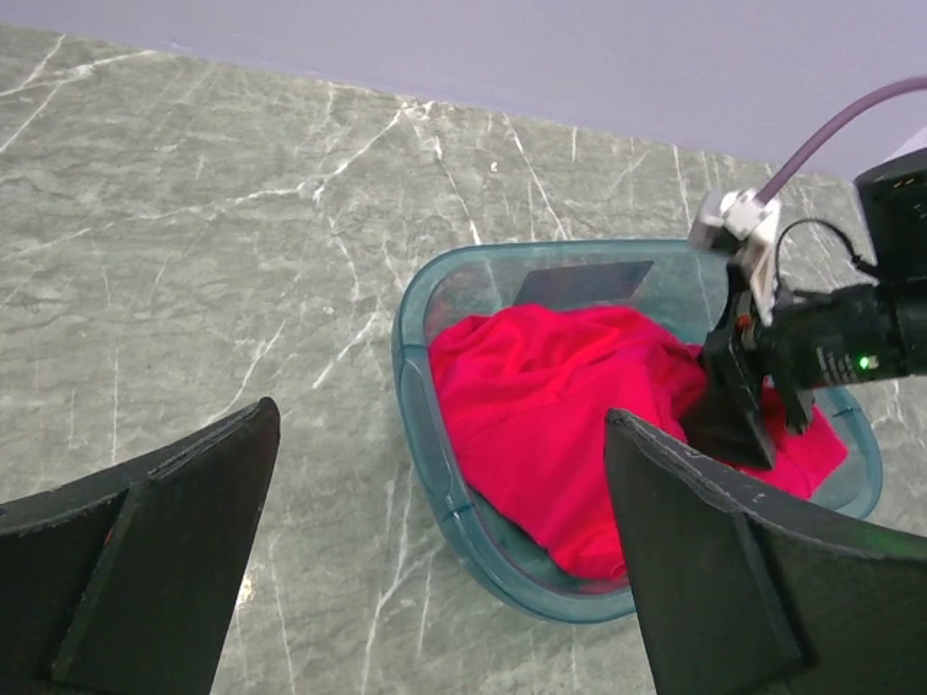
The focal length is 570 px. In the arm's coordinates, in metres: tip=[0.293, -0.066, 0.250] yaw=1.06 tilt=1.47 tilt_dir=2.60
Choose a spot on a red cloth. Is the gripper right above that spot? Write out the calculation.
Red cloth: at (529, 377)
Where the gripper would land: (321, 586)
Gap right in the image ≈ 0.125 m
Gap up in the image ≈ 0.149 m
Image right, in the arm's axes = (cos(yaw), sin(yaw)) = (cos(1.06), sin(1.06)) = (0.489, 0.872)
Image up, in the arm's axes = (-sin(yaw), cos(yaw)) = (-0.872, 0.489)
Move = gap right × image right + gap up × image up = 0.125 × (0.489, 0.872) + 0.149 × (-0.872, 0.489) = (-0.069, 0.182) m
Target = tip + move = (0.293, -0.066) + (-0.069, 0.182) = (0.224, 0.116) m
Distance to move = √((-0.069)² + 0.182²) = 0.195 m
Lined up (within 0.02 m)? 0.195 ≥ 0.02, so no
